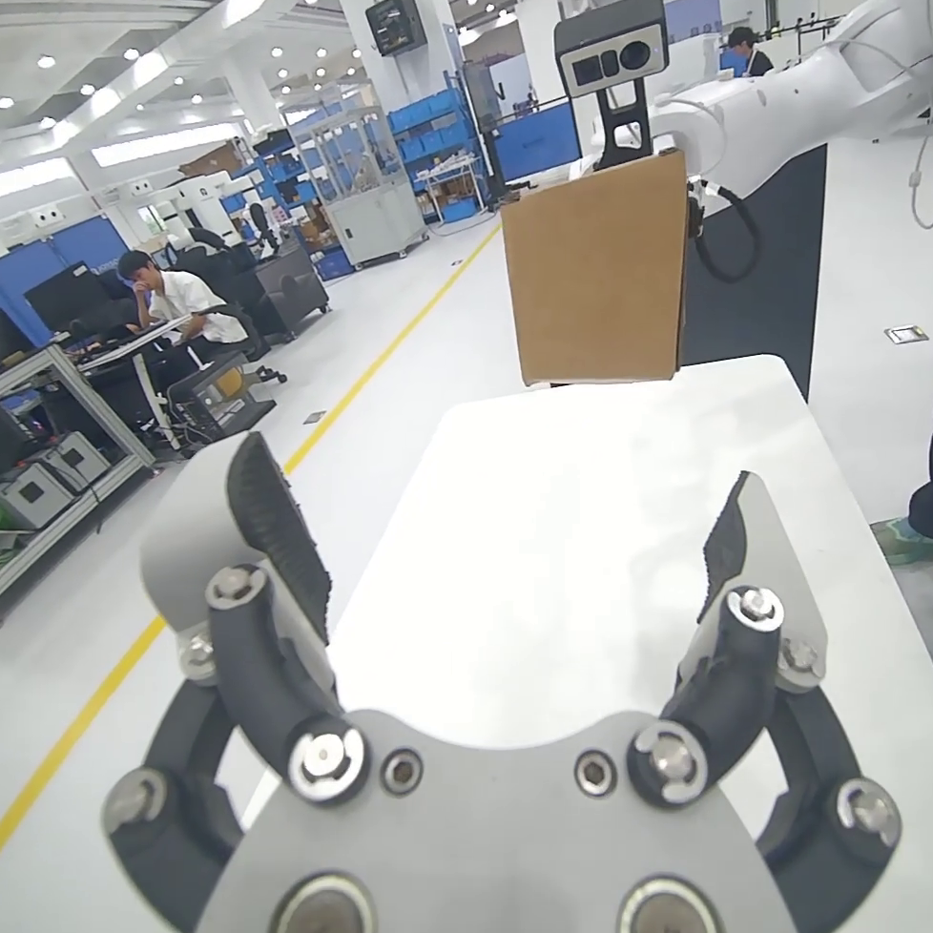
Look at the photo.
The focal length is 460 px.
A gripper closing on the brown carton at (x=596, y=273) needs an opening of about 3 inches.
